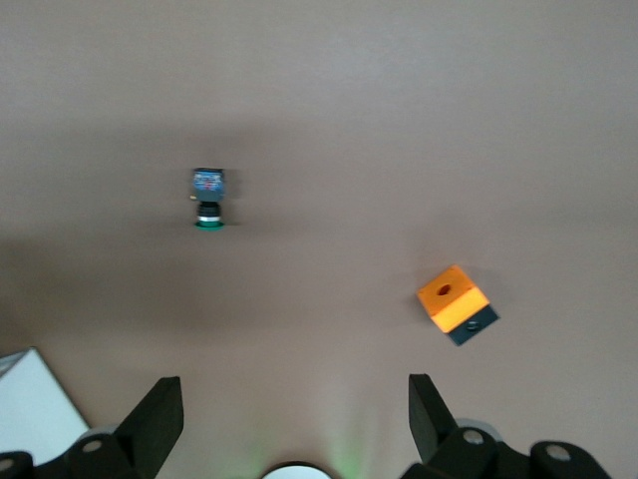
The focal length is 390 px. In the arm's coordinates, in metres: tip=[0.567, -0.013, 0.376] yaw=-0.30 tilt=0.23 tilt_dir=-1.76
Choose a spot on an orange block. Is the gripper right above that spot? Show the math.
Orange block: pixel (457, 305)
Going straight down, the gripper lands at: (302, 190)
Error right in the picture ≈ 0.202 m
Error up in the picture ≈ -0.145 m
Picture right, in the arm's axes = (cos(yaw), sin(yaw)) = (cos(-0.30), sin(-0.30)) = (0.955, -0.296)
Picture up, in the arm's axes = (-sin(yaw), cos(yaw)) = (0.296, 0.955)
Move = error right × picture right + error up × picture up = 0.202 × (0.955, -0.296) + (-0.145) × (0.296, 0.955) = (0.150, -0.198) m
New position = tip + move = (0.567, -0.013) + (0.150, -0.198) = (0.717, -0.211) m
Distance to move = √(0.150² + (-0.198)²) = 0.248 m
Lined up (within 0.02 m)? 0.248 ≥ 0.02, so no
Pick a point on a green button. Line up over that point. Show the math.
Green button: pixel (207, 200)
Going straight down, the gripper lands at: (302, 190)
Error right in the picture ≈ -0.121 m
Error up in the picture ≈ -0.004 m
Picture right, in the arm's axes = (cos(yaw), sin(yaw)) = (cos(-0.30), sin(-0.30)) = (0.955, -0.296)
Picture up, in the arm's axes = (-sin(yaw), cos(yaw)) = (0.296, 0.955)
Move = error right × picture right + error up × picture up = -0.121 × (0.955, -0.296) + (-0.004) × (0.296, 0.955) = (-0.117, 0.032) m
New position = tip + move = (0.567, -0.013) + (-0.117, 0.032) = (0.450, 0.019) m
Distance to move = √((-0.117)² + 0.032²) = 0.121 m
Already lined up (within 0.02 m)? 0.121 ≥ 0.02, so no
